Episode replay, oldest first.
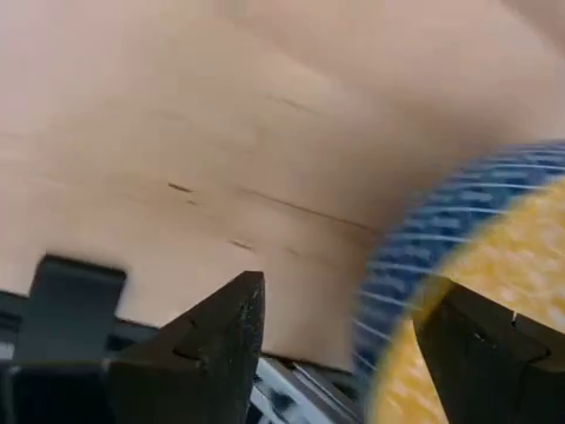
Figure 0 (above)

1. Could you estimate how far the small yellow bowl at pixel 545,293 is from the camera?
The depth is 0.133 m.
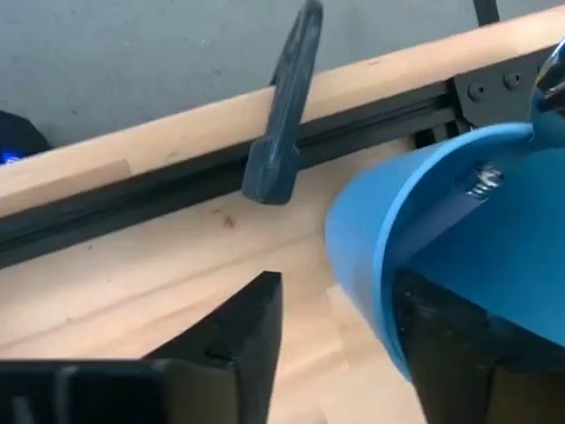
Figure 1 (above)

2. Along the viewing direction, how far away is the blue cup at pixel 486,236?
0.144 m, roughly.
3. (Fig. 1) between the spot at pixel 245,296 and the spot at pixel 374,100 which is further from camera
The spot at pixel 374,100 lies farther out.
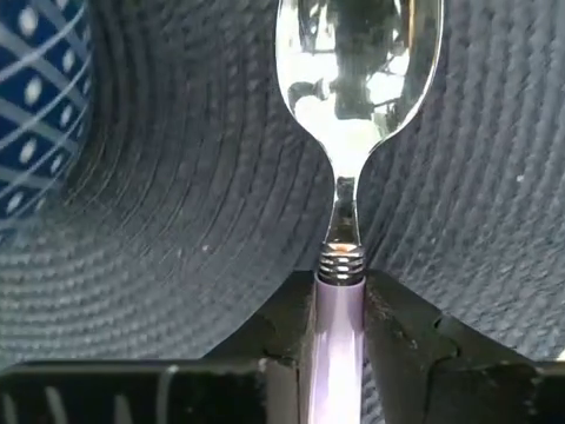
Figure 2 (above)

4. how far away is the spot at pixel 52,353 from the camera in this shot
The spot at pixel 52,353 sits about 0.138 m away.
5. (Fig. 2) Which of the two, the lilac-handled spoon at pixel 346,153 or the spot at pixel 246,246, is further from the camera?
It's the spot at pixel 246,246.
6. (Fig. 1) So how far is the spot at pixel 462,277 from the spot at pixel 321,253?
0.072 m or so.
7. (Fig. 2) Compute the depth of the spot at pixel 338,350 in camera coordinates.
Roughly 0.094 m.
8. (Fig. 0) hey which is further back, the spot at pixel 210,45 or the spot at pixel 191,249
The spot at pixel 191,249, I'd say.
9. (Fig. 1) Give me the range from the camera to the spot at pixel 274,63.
Close to 0.998 m.
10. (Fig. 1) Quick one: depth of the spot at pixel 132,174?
Maybe 0.179 m.
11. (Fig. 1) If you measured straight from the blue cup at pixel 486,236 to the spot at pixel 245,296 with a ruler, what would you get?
They're about 0.106 m apart.
